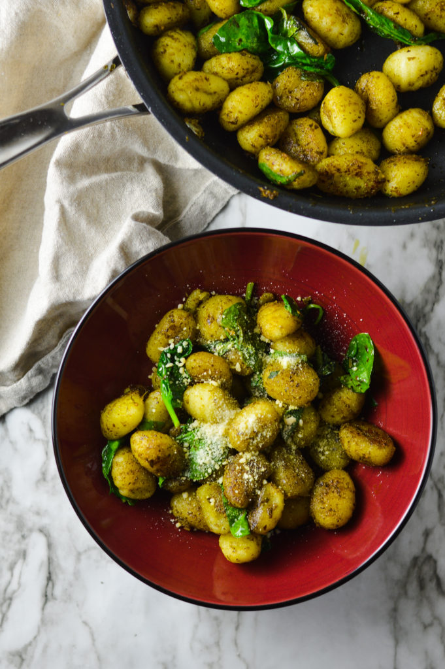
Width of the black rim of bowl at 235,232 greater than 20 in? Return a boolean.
false
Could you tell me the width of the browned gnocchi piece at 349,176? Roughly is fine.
1 in
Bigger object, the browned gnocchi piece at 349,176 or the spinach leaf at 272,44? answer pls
the spinach leaf
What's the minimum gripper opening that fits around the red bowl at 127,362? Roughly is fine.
9 in
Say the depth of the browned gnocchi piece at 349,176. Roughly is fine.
20 in
